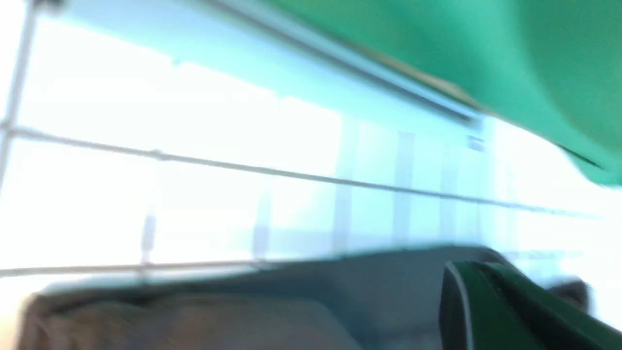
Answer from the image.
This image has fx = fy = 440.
Depth of the surface at [261, 18] from the viewer in cm? A rough figure will do. Approx. 18 cm
Is the camera more than 7 cm away from the surface at [179, 126]? Reply YES or NO. YES
Who is nearer to the camera, the surface at [391, 78] or the surface at [283, 281]? The surface at [283, 281]
Can you see whether the surface at [274, 49] or the surface at [160, 299] is farther from the camera? The surface at [274, 49]
Along the viewing direction, how far away is the surface at [172, 46] in cm? A rough figure will do. Approx. 15 cm
